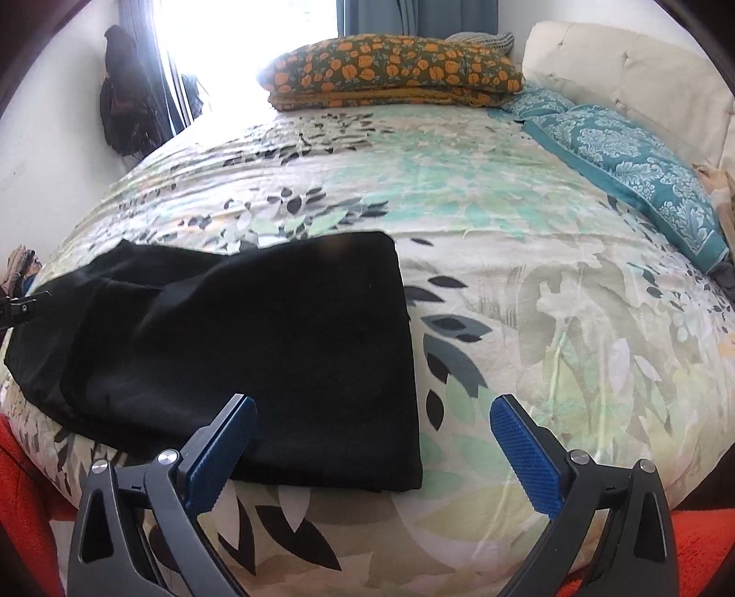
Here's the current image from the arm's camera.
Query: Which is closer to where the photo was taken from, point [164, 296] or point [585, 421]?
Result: point [585, 421]
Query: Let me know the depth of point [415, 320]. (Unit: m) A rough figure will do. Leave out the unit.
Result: 0.20
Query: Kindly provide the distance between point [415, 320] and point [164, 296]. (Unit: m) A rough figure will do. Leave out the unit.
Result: 0.20
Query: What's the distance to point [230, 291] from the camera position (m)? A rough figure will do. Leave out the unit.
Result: 0.17
